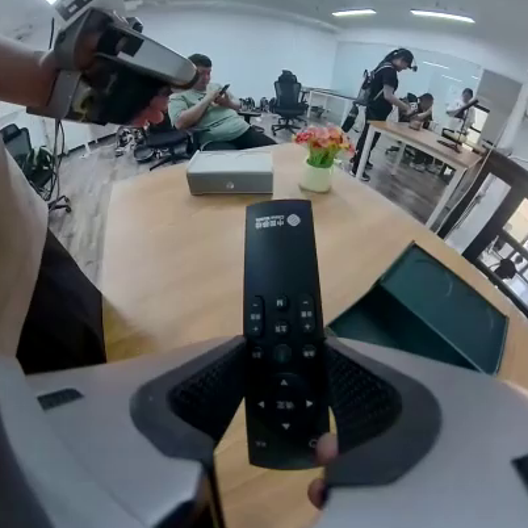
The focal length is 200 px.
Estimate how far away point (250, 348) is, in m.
0.098
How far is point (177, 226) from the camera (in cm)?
44.5
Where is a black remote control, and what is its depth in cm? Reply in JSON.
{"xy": [288, 417], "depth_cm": 8.5}
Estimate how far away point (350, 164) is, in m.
2.525
